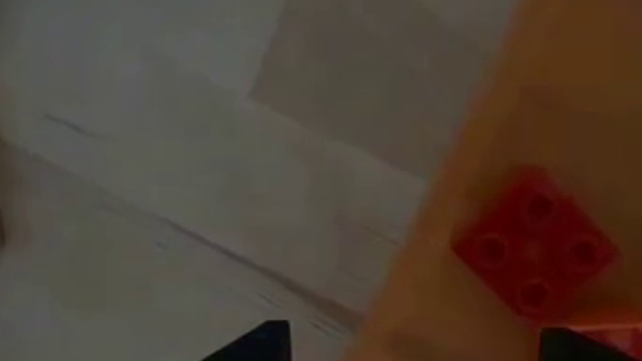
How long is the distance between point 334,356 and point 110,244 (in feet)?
0.274

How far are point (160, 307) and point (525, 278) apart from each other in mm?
118

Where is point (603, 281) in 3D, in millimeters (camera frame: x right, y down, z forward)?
(82, 29, 168)

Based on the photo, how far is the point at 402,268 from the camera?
18.2 cm

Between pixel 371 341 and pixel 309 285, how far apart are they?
0.086ft

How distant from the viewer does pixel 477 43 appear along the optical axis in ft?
0.575

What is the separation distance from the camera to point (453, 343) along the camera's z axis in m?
0.179

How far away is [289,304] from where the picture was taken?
0.191 metres

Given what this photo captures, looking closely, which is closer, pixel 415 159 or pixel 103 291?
pixel 415 159

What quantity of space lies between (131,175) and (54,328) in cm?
6.2

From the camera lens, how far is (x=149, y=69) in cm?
20.0

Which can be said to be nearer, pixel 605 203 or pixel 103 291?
pixel 605 203

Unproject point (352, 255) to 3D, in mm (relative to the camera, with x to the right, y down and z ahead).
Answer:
(10, 24, 186)

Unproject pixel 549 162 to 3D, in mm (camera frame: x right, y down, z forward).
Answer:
(66, -5, 171)

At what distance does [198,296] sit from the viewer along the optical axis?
0.652ft

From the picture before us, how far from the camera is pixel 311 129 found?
18.8cm

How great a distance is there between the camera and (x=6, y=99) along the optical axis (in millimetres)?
212

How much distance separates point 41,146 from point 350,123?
4.15 inches

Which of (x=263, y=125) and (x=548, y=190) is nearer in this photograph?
(x=548, y=190)

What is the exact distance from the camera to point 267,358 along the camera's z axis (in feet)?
0.283

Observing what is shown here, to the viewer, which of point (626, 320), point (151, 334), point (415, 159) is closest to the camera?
point (626, 320)

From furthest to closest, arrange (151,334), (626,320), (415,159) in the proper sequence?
1. (151,334)
2. (415,159)
3. (626,320)

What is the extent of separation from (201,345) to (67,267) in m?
0.054
